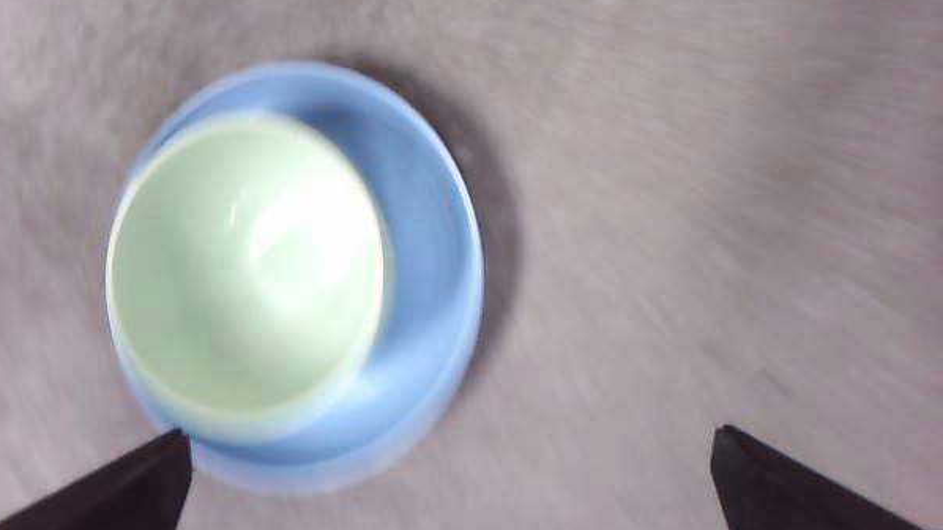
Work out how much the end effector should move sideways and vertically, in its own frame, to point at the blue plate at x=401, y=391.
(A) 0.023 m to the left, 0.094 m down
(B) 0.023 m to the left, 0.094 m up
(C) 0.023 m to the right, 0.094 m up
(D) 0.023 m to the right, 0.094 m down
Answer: A
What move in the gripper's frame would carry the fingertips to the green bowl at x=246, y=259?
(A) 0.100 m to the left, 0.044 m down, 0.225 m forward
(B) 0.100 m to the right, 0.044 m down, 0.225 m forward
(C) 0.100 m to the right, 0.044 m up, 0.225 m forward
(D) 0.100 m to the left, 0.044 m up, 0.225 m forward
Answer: A
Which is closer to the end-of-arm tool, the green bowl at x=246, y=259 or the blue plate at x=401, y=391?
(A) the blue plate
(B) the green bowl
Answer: A
